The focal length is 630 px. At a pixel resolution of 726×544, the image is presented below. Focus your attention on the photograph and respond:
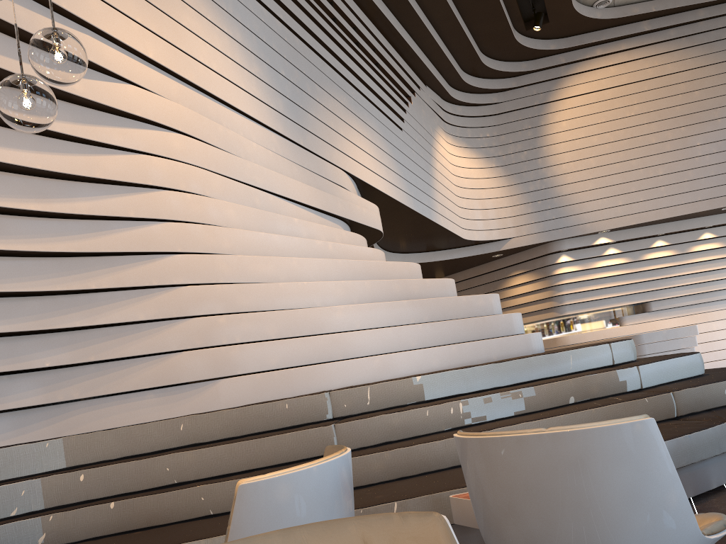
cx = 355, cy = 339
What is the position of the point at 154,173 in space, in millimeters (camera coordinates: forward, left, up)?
(3405, 1094, 903)

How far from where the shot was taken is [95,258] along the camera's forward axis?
3221mm

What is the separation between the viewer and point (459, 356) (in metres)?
4.30

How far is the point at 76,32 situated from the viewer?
302 centimetres

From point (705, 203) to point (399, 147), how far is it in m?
5.73

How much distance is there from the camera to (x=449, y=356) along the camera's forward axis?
426 cm

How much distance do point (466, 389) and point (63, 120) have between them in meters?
2.70

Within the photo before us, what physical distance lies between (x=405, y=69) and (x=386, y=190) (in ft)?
9.22

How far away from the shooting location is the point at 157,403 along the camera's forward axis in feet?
11.1

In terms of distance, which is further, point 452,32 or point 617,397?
point 452,32

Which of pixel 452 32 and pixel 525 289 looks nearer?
pixel 452 32

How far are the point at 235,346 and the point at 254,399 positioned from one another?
324mm

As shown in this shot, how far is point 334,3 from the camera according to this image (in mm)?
6569

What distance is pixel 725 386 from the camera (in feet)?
13.4

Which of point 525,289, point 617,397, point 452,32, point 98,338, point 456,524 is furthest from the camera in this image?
point 525,289

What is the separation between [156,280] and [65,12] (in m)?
1.33

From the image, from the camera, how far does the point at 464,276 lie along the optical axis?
1242cm

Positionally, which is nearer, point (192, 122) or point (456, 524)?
point (456, 524)

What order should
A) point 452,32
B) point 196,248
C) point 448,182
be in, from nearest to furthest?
point 196,248, point 452,32, point 448,182

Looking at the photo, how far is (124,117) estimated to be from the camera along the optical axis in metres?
3.30

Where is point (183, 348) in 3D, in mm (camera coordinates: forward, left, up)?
(3429, 946, -47)

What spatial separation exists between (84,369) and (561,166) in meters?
9.34

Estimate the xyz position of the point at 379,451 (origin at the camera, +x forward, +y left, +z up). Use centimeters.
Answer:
(337, -13, -60)
